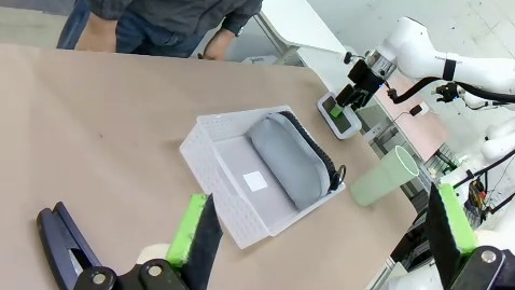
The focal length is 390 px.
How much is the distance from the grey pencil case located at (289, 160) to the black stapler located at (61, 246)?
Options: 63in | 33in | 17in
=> 17in
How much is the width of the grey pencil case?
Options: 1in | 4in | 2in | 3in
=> 4in
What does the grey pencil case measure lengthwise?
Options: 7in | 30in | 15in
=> 7in
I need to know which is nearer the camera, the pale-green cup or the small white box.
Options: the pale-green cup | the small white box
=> the pale-green cup
